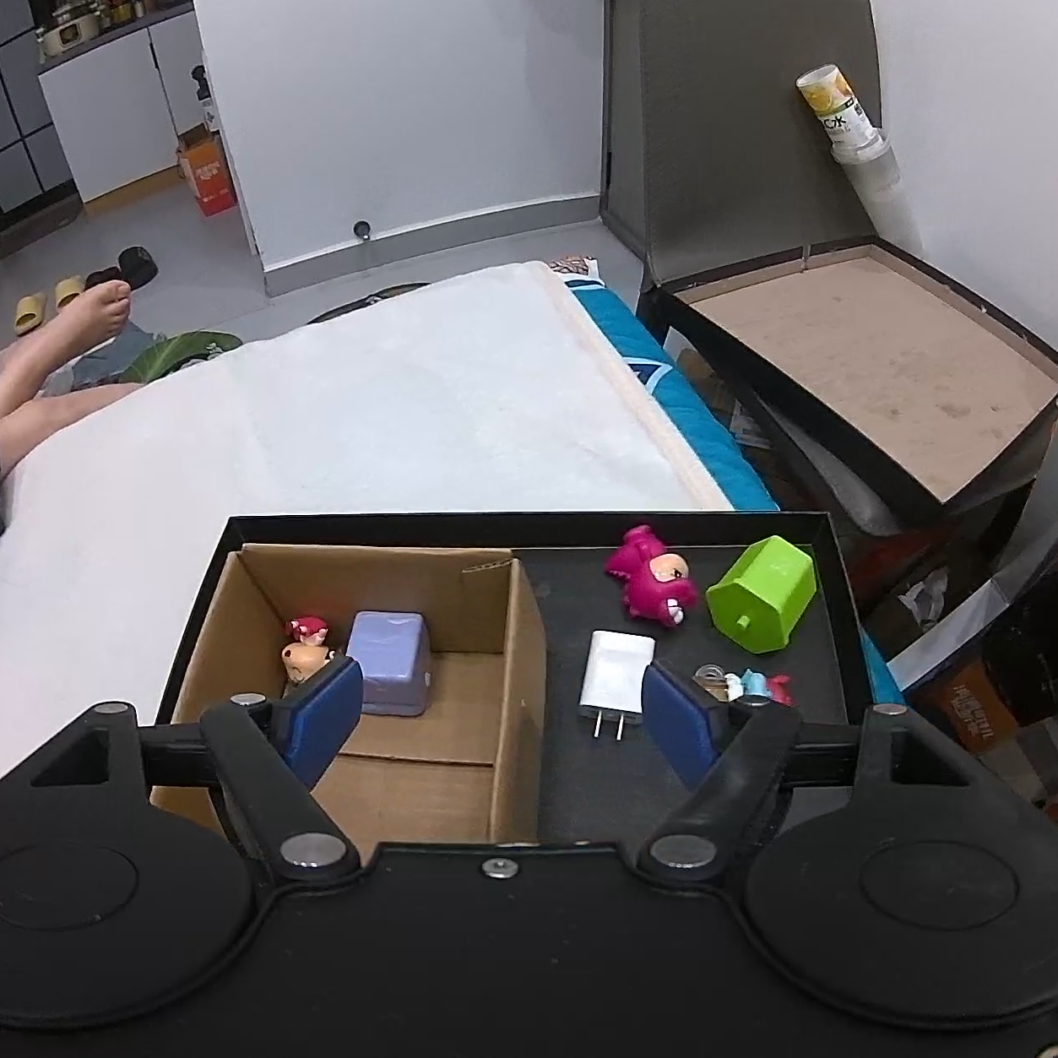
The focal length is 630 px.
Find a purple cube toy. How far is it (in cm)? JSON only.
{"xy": [390, 662], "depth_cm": 31.7}
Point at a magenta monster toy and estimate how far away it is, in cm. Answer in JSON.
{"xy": [656, 583], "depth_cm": 35.2}
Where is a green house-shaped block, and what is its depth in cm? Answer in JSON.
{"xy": [766, 594], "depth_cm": 32.2}
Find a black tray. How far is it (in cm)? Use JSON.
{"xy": [842, 603], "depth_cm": 34.5}
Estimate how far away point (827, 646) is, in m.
0.350
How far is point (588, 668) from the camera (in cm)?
34.2
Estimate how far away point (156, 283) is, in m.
1.560
